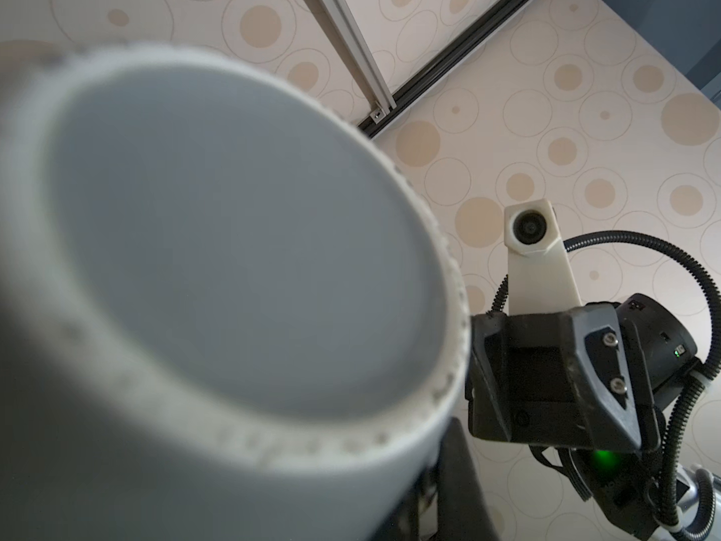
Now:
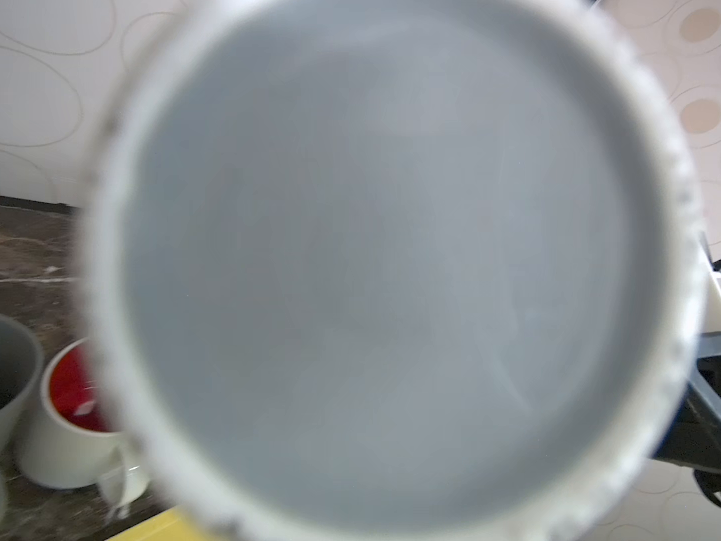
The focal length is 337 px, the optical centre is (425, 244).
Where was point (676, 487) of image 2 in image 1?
[517, 457]
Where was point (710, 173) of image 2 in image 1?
[565, 199]
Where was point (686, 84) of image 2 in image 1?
[555, 123]
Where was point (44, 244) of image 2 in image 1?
out of view
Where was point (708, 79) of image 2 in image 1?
[570, 123]
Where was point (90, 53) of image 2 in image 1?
out of view
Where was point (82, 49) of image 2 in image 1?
out of view
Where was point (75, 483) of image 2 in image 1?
out of view
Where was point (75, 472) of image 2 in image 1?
out of view
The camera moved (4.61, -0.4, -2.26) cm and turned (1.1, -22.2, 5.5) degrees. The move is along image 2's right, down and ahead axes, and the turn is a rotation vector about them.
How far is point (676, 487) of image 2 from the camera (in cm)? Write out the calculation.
In image 1: (517, 457)
Lens distortion: small, but non-square pixels can throw off triangulation
Estimated depth ≈ 54.5 cm
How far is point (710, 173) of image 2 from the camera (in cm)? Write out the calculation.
In image 1: (565, 199)
Lens distortion: small
Corrected for the turn = (565, 199) rotated by (-1.1, 22.2, -5.5) degrees = (751, 169)
Parallax in x = 751 − 710 = 41 px
Pixels from centre = 751 − 425 = 326 px
Depth = (focal length × move right − pixels from centre × move ahead) ÷ parallax = (337 × 4.61 − 326 × (-2.26)) ÷ 41 = (1553.57 − (-736.76)) ÷ 41 = 2290.33 ÷ 41 = 55.9 cm
